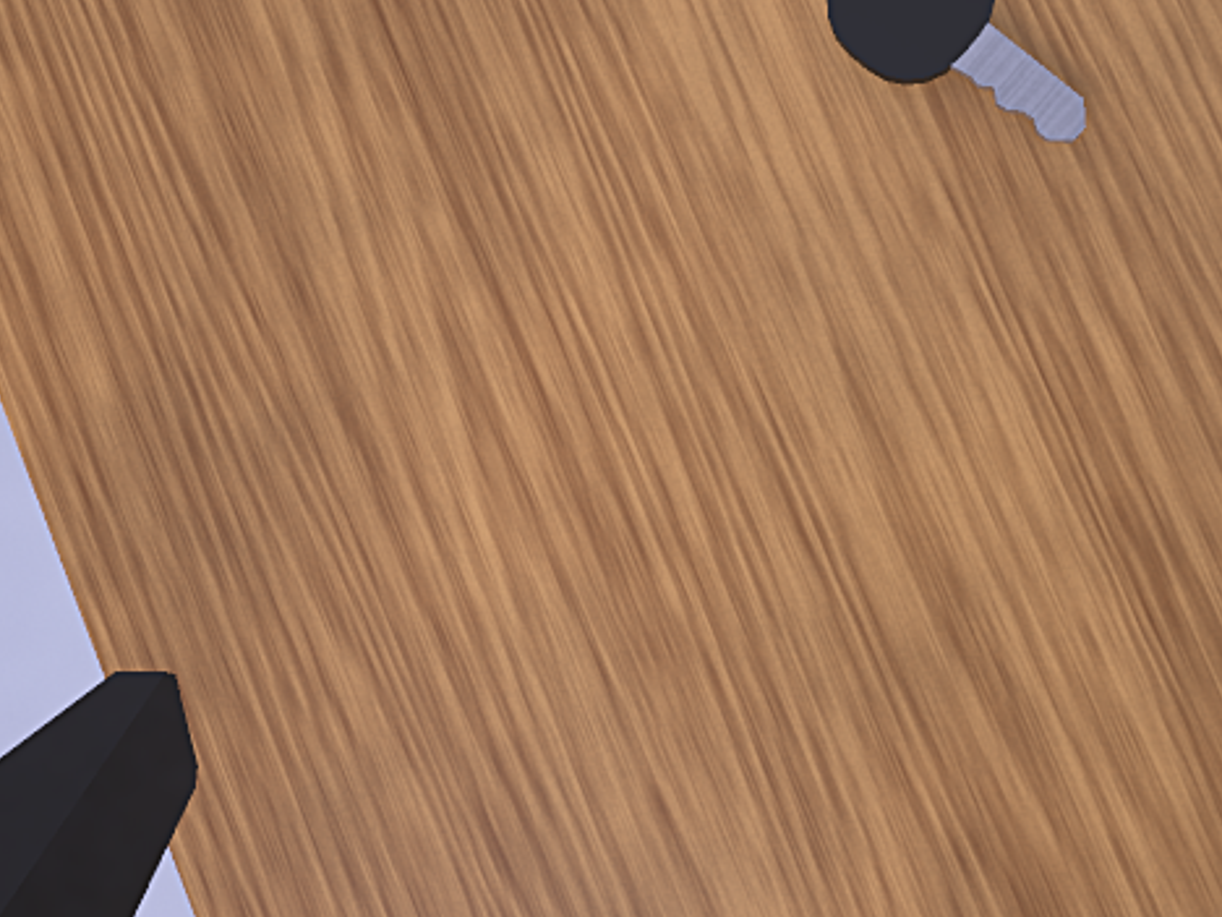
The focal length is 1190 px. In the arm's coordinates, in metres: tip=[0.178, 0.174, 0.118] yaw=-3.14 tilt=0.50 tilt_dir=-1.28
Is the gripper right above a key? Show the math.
Key: pixel (941, 22)
Going straight down, the gripper lands at: (880, 570)
Offset right in the image: about 0.010 m
Offset up in the image: about 0.084 m
Image right, in the arm's axes = (cos(yaw), sin(yaw)) = (cos(-3.14), sin(-3.14)) = (-1.000, -0.002)
Image up, in the arm's axes = (-sin(yaw), cos(yaw)) = (0.002, -1.000)
Move = offset right * image right + offset up * image up = 0.010 * (-1.000, -0.002) + 0.084 * (0.002, -1.000) = (-0.010, -0.084) m
Goal = tip + move = (0.178, 0.174) + (-0.010, -0.084) = (0.168, 0.090) m
Length of the move = sqrt((-0.010)^2 + (-0.084)^2) = 0.085 m
Lined up (within 0.02 m)? 0.085 >= 0.02, so no
